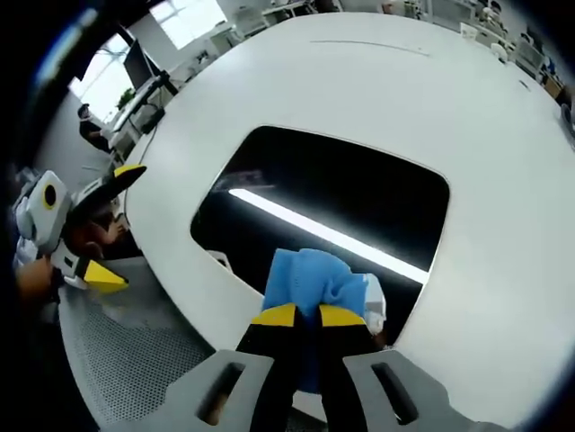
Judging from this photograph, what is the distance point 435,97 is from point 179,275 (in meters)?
0.407

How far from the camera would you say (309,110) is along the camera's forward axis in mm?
212

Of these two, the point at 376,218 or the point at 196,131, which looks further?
the point at 196,131

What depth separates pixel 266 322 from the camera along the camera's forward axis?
8.2 cm

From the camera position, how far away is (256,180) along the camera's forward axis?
0.615ft

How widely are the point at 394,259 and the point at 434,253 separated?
0.111 feet

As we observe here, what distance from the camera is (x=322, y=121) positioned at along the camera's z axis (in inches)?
7.79

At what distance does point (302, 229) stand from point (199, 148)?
8.74 inches

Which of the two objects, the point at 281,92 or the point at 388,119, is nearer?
the point at 388,119

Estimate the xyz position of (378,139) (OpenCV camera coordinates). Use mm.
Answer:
(84, -80, 169)

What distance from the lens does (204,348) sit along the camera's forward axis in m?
0.145

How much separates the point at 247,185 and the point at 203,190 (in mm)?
73

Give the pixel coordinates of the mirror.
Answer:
(341, 193)

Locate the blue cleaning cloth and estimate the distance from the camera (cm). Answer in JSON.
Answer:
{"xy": [314, 281], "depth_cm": 10.8}

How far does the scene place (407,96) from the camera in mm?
181

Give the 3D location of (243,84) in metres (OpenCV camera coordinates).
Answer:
(-0.110, -0.274, 0.305)

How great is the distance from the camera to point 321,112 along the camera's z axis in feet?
0.674

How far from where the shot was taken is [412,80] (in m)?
0.190

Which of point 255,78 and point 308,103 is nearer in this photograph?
point 308,103
